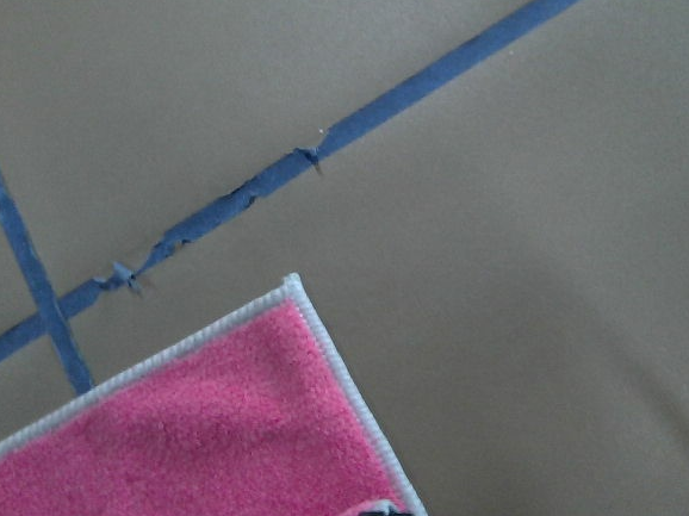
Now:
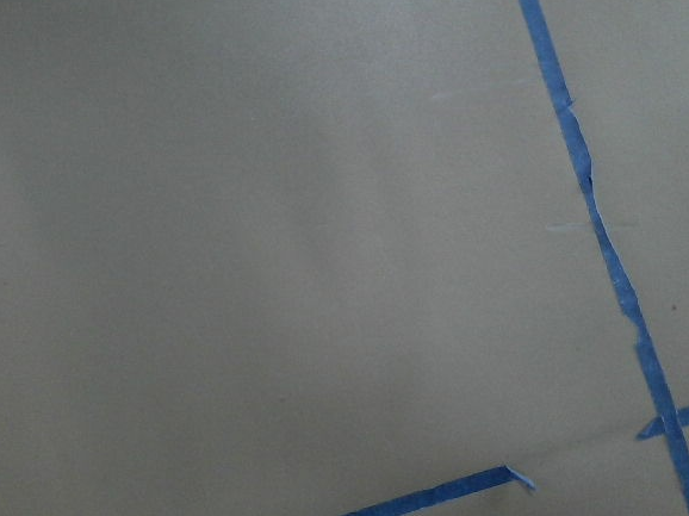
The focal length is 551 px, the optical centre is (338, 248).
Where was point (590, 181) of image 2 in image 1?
out of view
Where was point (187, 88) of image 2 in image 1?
out of view
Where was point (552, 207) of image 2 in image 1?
out of view
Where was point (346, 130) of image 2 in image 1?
out of view
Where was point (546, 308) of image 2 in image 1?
out of view
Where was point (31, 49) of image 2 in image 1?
out of view
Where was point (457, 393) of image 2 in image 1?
out of view
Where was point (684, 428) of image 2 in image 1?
out of view
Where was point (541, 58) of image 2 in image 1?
out of view
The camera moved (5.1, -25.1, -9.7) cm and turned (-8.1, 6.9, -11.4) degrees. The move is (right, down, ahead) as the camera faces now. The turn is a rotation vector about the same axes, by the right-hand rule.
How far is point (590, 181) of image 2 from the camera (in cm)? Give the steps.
In image 1: out of view, so can't triangulate
Estimated depth ≈ 30.0 cm
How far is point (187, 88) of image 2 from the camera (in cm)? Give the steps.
In image 1: out of view, so can't triangulate
Estimated depth ≈ 31.0 cm
